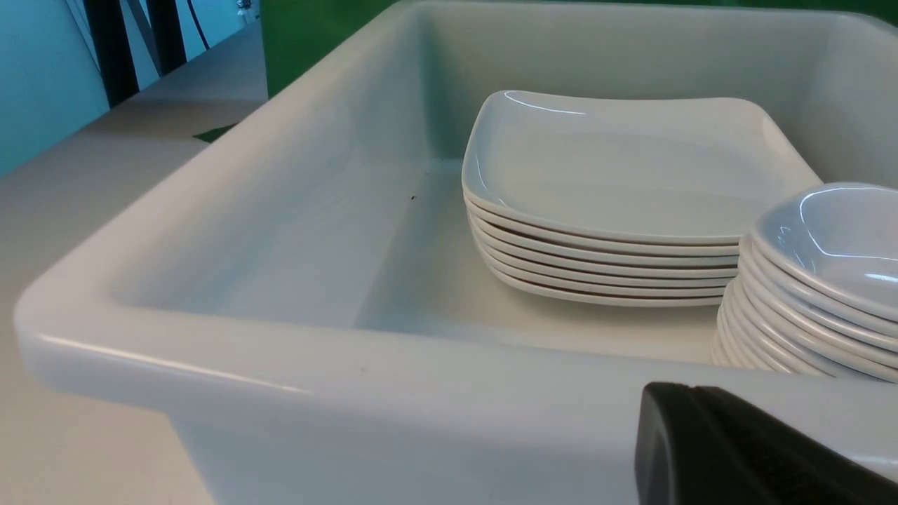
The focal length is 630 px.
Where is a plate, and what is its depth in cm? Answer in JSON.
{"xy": [628, 170], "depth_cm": 49.3}
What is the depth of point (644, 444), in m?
0.116
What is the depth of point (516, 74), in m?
0.590
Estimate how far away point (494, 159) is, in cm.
48.4
